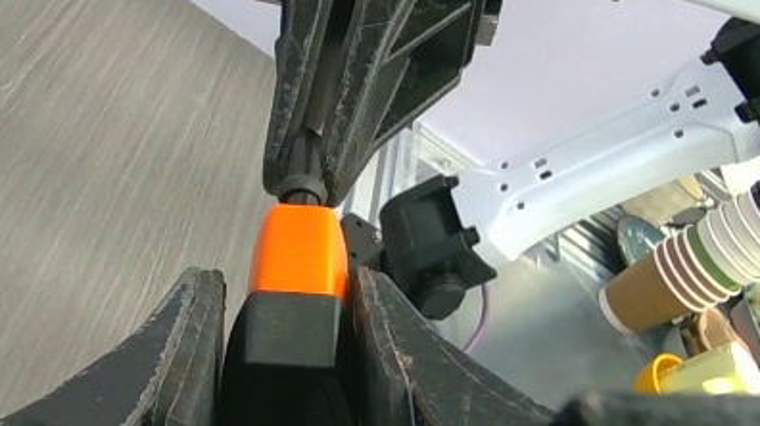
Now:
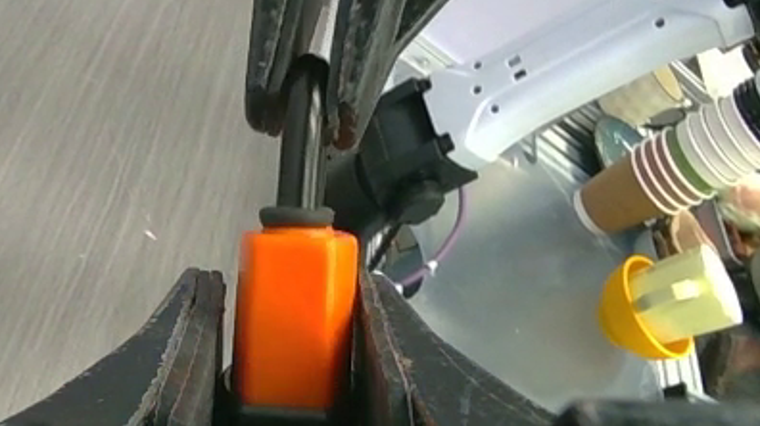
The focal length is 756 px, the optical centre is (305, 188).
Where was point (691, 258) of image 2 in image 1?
[721, 355]
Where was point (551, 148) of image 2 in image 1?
[574, 247]
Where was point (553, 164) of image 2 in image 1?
[577, 262]
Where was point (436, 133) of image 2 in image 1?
[463, 226]
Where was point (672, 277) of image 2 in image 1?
[703, 375]
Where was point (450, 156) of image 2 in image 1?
[475, 249]
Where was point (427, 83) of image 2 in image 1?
[454, 180]
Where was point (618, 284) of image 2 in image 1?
[648, 382]
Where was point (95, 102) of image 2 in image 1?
[131, 201]
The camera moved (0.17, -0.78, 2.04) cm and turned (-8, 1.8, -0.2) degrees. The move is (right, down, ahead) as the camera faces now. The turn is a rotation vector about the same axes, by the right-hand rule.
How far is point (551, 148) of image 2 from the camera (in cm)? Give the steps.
Match in image 1: (574, 247)
Lens distortion: small
With the camera's turn undone = (574, 247) rotated by (8, -1.8, 0.2) degrees = (547, 142)
Parallax in y = 142 − 148 = -6 px, too small to triangulate
Depth ≈ 93.4 cm
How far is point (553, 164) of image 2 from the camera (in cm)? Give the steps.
Match in image 1: (577, 262)
Lens distortion: small
With the camera's turn undone = (577, 262) rotated by (8, -1.8, 0.2) degrees = (549, 157)
Parallax in y = 157 − 164 = -7 px, too small to triangulate
Depth ≈ 91.6 cm
